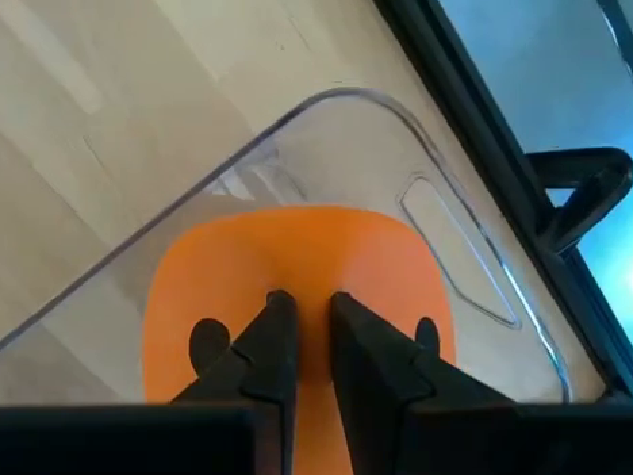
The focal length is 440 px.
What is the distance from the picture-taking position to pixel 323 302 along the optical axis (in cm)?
10.8

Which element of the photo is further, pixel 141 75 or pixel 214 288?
pixel 141 75

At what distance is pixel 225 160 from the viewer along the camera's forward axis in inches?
8.91

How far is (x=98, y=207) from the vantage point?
205mm

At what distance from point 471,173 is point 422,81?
0.216 feet

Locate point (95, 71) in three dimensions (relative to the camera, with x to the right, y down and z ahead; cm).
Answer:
(-10.4, -7.9, 19.7)

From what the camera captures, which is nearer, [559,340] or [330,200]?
[330,200]

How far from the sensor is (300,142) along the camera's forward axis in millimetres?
241

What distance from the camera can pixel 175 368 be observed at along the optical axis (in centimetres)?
13.8

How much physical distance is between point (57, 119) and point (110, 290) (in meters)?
0.085

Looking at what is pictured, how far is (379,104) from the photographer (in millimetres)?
258

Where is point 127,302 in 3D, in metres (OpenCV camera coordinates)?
(-0.096, 0.033, 0.215)

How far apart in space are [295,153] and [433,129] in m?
0.091

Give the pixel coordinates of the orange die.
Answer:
(302,299)

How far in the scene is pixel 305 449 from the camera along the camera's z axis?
101mm

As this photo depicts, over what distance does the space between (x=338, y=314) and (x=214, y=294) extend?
0.051 m

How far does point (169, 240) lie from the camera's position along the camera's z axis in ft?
0.719

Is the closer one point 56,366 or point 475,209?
point 56,366
